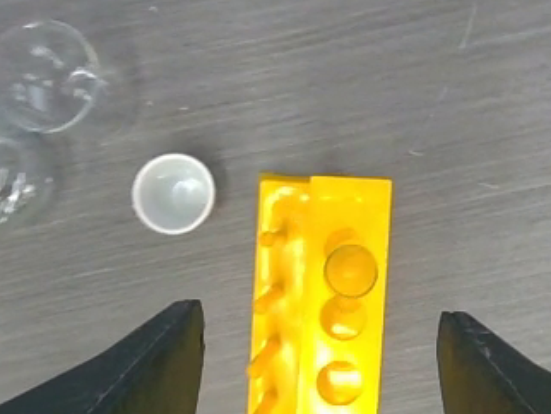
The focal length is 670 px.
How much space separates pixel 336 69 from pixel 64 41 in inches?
6.22

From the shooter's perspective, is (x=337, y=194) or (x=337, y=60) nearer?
(x=337, y=194)

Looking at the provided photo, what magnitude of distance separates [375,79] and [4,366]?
293 millimetres

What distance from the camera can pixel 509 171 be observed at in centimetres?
39.3

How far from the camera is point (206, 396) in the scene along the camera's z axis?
16.32 inches

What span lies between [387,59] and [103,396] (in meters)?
0.34

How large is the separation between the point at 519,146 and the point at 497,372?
1.047ft

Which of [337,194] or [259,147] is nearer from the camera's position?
[337,194]

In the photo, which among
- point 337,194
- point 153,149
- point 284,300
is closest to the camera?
point 337,194

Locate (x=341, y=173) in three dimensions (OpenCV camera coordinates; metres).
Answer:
(0.040, -0.020, 0.406)

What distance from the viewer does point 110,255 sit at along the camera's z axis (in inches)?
16.70

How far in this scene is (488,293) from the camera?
39.2 centimetres

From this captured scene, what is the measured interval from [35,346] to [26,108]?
0.488 feet

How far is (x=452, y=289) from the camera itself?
0.40 m

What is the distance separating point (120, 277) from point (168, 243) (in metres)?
0.04

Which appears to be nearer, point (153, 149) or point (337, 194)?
point (337, 194)

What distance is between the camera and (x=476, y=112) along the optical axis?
1.299ft

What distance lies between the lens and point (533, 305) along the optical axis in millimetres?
389

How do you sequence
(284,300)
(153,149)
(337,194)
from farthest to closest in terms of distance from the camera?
1. (153,149)
2. (284,300)
3. (337,194)

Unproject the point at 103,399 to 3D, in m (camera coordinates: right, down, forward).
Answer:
(-0.023, 0.026, 0.092)

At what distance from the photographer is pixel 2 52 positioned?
385 mm

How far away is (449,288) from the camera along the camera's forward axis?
39.6 cm

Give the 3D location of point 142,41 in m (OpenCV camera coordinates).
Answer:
(-0.080, -0.101, 0.424)
